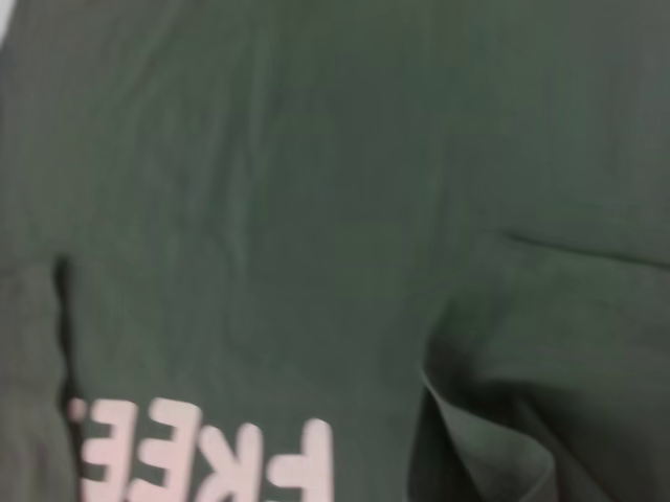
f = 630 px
Quick one: depth of the shirt near (313, 157)? Measure in centimeters. Tell me briefly.
Somewhere near 33 cm.

What's the camera depth reading for the point at (76, 389)? Measure in centimeters. Tell me briefly.
Its depth is about 36 cm.

What's the distance between the shirt near (313, 157) and the point at (140, 23)? Measure in centimeters. Tell me briefly.
It comes to 20 cm.

between the point at (182, 346) and the point at (140, 23) which is further from camera
Tell me briefly.
Looks like the point at (140, 23).

Find the distance between the point at (166, 149) and the camera. Measure in centimeters. Tell me briefly.
Approximately 39 cm.

Next: the point at (446, 428) or the point at (410, 190), which is closer to the camera? Tell me briefly.
That's the point at (446, 428).

